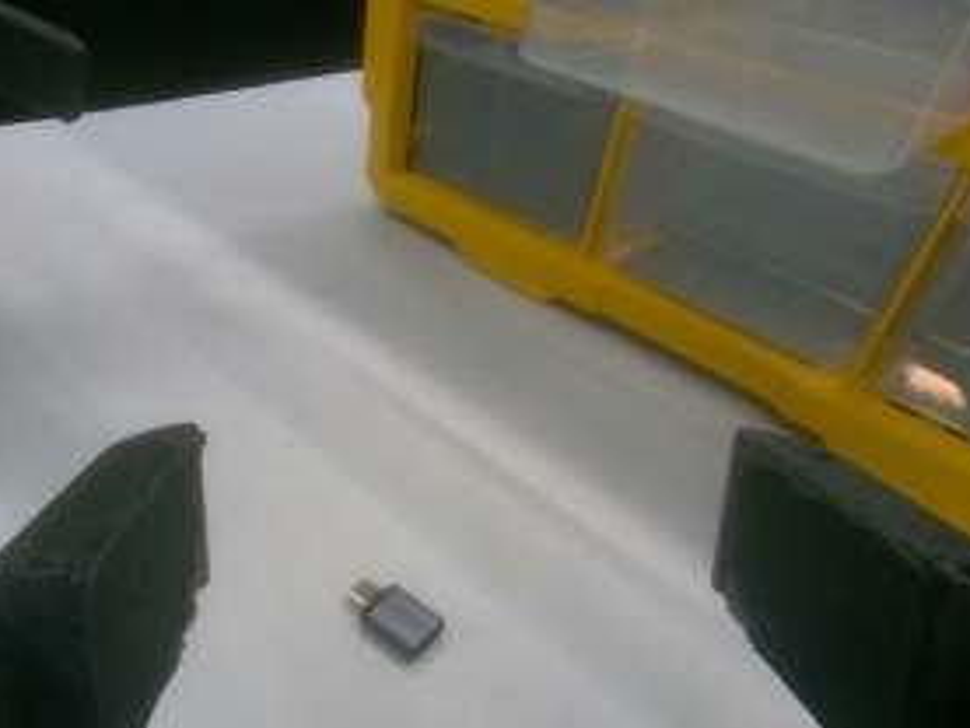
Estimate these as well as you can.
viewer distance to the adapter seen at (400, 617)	0.20 m
